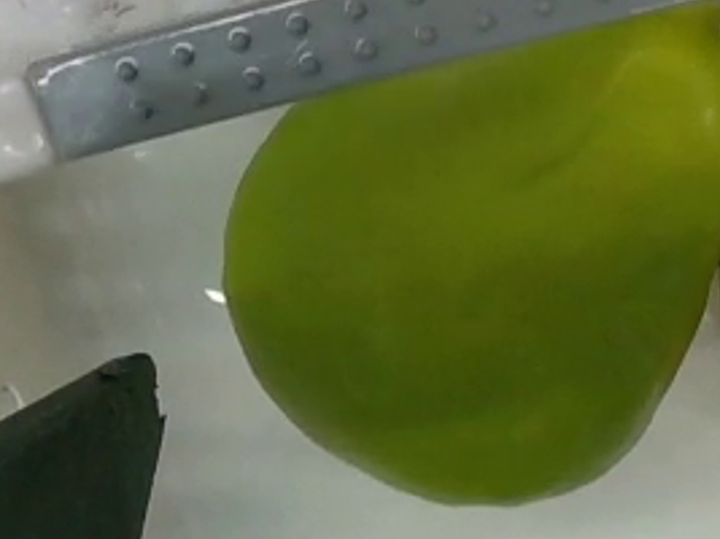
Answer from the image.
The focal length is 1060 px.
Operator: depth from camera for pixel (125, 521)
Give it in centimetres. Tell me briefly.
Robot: The camera is separated from pixel (125, 521) by 14.2 cm.
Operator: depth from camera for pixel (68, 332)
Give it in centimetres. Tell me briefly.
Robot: The camera is separated from pixel (68, 332) by 21.8 cm.
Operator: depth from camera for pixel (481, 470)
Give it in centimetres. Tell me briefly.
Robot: The camera is separated from pixel (481, 470) by 14.9 cm.
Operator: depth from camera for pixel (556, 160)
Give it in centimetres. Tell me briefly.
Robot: The camera is separated from pixel (556, 160) by 12.5 cm.
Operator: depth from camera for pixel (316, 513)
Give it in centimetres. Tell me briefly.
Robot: The camera is separated from pixel (316, 513) by 22.9 cm.
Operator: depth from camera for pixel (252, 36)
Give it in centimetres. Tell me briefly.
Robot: The camera is separated from pixel (252, 36) by 11.2 cm.
